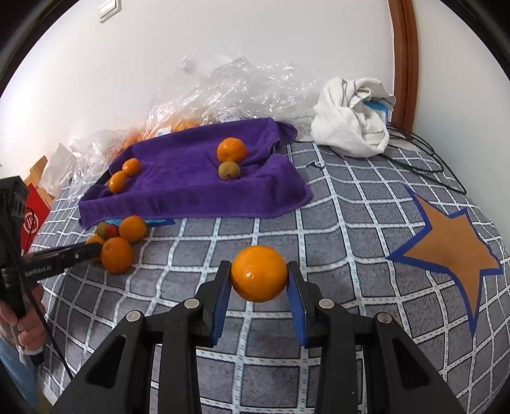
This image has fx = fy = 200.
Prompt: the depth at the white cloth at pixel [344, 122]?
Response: 23.4cm

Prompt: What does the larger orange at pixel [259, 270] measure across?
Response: 3.2cm

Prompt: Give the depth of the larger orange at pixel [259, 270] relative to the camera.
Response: 10.3cm

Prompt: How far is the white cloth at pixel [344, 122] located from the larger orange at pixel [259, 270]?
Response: 24.0cm

